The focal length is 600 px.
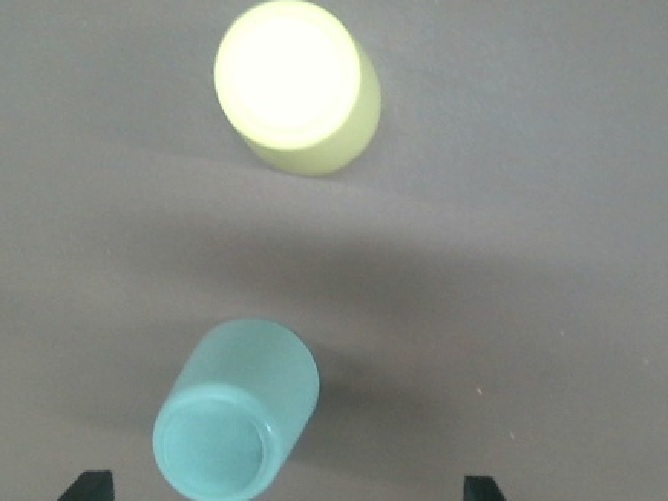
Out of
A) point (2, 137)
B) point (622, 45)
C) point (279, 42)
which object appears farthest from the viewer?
point (2, 137)

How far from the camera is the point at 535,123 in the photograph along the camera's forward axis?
30.4 cm

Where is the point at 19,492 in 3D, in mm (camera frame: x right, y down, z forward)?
(-188, 145, 346)

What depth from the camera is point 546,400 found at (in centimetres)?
32.1

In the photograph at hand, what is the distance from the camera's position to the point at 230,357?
27.7 cm

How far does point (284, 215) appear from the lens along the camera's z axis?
1.039ft

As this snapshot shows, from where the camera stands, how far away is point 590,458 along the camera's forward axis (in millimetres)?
324

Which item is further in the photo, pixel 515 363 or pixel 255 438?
pixel 515 363

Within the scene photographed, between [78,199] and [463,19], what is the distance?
222mm

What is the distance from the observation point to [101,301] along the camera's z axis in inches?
12.92

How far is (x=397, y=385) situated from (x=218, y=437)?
0.375 feet

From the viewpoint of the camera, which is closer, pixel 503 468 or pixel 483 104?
pixel 483 104

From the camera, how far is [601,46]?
0.298 metres

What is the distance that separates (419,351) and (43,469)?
23.1 centimetres

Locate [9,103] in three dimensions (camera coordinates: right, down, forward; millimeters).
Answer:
(-173, -78, 317)

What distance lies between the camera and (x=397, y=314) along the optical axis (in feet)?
1.050

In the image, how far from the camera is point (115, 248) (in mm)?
324

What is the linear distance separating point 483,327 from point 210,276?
15.0 centimetres

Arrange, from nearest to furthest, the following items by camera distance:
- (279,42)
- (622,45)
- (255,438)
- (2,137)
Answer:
(279,42)
(255,438)
(622,45)
(2,137)

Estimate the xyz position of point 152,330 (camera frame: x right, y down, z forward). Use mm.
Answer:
(-101, 45, 329)

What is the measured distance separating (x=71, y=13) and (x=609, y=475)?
38.3 cm

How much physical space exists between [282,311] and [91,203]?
119 mm

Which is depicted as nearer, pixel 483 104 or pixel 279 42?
pixel 279 42
